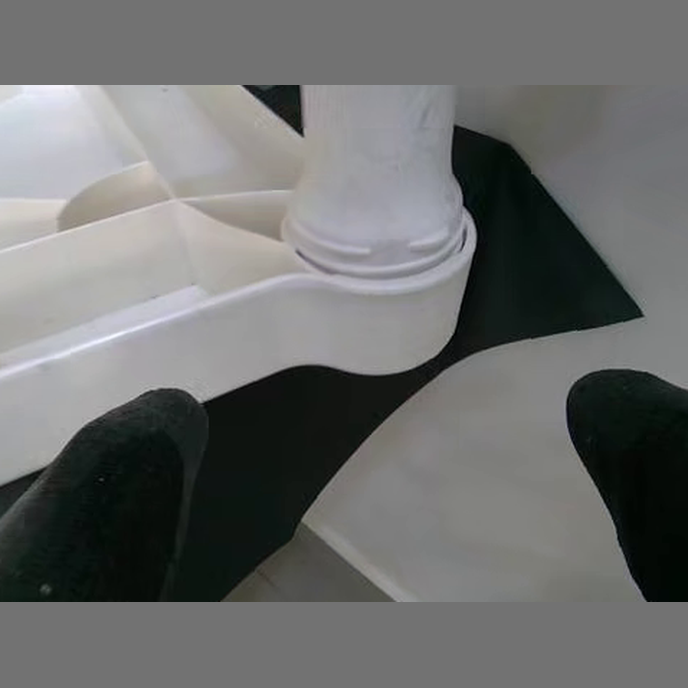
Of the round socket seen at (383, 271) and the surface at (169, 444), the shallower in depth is the surface at (169, 444).
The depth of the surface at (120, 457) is 0.073m.
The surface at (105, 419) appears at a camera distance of 0.082m.
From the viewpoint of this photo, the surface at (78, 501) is 0.065m away.
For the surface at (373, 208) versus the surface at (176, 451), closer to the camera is the surface at (176, 451).
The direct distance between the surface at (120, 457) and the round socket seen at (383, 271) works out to 0.123m.
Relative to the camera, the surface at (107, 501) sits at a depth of 0.068m.
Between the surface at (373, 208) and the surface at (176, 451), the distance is 0.111m.
